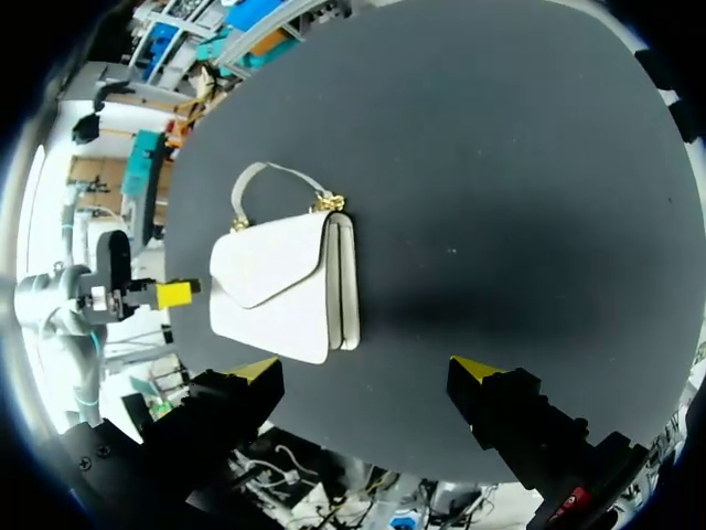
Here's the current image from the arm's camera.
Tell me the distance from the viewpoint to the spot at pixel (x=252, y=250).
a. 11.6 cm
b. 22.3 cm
b.
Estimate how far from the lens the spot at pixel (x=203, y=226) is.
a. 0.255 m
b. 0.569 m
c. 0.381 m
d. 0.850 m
c.
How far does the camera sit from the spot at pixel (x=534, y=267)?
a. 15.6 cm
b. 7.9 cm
a.
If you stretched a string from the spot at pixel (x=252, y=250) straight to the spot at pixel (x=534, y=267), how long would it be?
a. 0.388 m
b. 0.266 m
b.
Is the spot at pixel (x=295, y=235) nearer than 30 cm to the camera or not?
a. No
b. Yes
b.
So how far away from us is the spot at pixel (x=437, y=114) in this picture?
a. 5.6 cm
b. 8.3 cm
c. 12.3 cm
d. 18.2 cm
d.
